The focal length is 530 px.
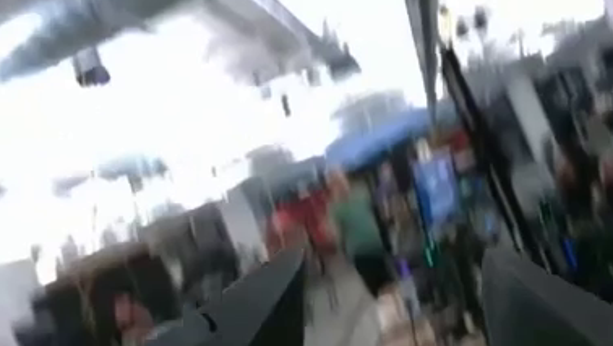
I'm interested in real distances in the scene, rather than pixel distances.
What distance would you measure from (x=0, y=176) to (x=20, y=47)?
1.461 metres

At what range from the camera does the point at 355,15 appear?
384.1cm

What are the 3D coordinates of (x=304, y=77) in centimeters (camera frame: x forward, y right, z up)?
(453.8, -0.9, 81.7)

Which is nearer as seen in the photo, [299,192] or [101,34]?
[101,34]

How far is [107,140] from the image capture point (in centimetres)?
424.9

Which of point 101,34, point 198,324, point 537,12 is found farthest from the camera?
point 537,12

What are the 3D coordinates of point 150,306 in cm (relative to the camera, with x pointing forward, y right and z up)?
(450.0, -129.4, -111.3)

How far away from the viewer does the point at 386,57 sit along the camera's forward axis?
14.053 ft

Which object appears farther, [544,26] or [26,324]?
[26,324]

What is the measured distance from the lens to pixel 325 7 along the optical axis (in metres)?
3.732

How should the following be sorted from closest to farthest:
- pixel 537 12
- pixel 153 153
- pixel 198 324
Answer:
pixel 198 324 < pixel 537 12 < pixel 153 153

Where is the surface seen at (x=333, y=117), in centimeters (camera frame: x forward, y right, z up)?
(467.4, 24.8, 48.7)

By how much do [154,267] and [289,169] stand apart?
142.4 centimetres

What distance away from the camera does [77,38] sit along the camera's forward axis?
298.8 centimetres

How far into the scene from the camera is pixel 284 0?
3613 mm

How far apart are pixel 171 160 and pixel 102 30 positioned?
1.661m

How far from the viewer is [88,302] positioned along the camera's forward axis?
432.9 centimetres

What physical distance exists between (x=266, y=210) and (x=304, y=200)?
36.0 cm

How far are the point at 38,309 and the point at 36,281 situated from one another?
0.210 metres

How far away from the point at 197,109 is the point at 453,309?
2.915 metres

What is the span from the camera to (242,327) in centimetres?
7.1

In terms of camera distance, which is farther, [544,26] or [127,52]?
[127,52]

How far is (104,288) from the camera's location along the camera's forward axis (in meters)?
4.394
